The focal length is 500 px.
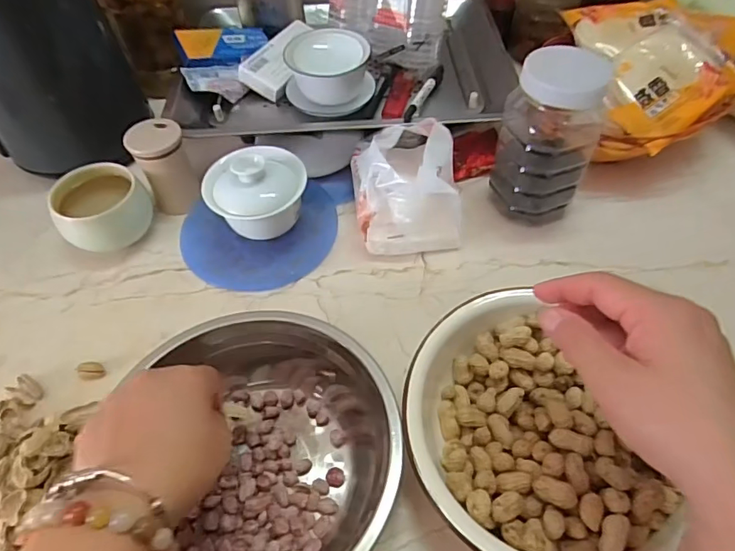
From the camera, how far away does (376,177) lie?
46.0 centimetres

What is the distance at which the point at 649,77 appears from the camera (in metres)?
0.499

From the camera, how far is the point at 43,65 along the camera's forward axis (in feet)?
1.635

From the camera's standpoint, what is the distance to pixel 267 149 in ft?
1.527

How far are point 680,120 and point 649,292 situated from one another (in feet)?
1.117

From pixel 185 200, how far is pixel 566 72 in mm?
387

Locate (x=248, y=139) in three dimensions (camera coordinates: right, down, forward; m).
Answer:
(-0.141, -0.162, 0.597)

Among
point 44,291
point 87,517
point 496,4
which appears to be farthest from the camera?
point 496,4

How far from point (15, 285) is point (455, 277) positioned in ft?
1.352

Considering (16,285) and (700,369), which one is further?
(16,285)

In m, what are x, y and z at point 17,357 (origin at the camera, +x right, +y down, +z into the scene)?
(-0.291, 0.068, 0.426)

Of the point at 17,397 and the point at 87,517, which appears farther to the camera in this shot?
the point at 17,397

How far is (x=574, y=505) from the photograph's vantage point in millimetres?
292

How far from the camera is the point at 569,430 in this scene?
1.065ft

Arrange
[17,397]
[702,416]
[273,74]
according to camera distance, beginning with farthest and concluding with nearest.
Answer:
[273,74], [17,397], [702,416]

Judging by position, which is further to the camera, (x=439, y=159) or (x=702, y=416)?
(x=439, y=159)

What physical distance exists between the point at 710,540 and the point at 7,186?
686 mm

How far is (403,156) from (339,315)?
0.191 metres

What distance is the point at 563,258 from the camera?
18.70 inches

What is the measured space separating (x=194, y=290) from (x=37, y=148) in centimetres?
26.3

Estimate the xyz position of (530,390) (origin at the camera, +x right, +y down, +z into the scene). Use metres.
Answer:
(0.121, 0.085, 0.365)

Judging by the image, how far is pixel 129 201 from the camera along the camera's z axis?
0.468 m

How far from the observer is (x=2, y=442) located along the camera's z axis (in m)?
0.373
